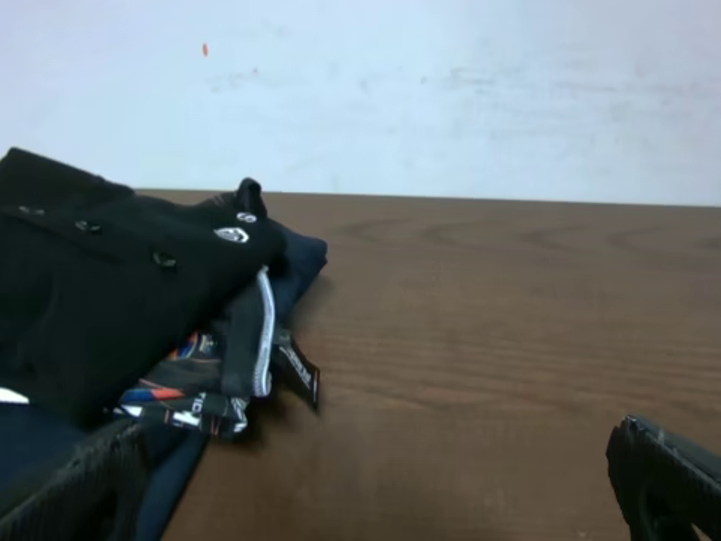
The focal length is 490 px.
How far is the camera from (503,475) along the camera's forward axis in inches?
10.80

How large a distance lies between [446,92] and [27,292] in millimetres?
457

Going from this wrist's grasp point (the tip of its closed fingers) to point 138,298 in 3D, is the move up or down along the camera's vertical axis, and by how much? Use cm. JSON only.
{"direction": "up", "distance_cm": 2.1}

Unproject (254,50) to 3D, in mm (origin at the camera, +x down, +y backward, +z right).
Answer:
(-243, -543, -116)

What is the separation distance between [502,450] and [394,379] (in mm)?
86

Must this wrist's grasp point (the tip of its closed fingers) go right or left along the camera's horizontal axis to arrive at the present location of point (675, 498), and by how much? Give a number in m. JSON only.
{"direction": "right", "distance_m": 0.046}

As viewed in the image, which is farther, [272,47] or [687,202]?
[687,202]

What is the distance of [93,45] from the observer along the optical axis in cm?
55.9

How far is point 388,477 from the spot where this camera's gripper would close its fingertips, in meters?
0.198

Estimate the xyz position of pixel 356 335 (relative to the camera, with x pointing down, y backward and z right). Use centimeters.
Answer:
(5.1, -38.1, -0.2)

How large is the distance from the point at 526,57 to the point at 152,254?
45.5cm

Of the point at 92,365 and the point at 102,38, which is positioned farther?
the point at 102,38

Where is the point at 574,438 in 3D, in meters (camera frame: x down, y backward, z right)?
(0.104, -0.295, 0.133)

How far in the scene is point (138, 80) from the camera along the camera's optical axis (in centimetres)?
57.2

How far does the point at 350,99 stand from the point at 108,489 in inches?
20.86

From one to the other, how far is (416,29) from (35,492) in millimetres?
545

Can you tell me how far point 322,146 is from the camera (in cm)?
58.8

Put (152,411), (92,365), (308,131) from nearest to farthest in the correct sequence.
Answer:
(92,365), (152,411), (308,131)

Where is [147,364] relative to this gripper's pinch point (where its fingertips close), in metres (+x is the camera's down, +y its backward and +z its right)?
(0.012, -0.145, -0.106)

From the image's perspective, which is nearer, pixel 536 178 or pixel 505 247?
pixel 505 247

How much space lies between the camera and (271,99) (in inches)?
22.35

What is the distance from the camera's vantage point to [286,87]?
56.0 centimetres

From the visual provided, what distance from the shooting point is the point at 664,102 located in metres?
0.531

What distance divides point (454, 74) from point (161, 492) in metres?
0.481

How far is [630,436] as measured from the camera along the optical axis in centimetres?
8.7

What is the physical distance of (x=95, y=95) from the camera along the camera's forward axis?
0.585 metres

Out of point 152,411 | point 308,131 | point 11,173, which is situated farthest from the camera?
point 308,131
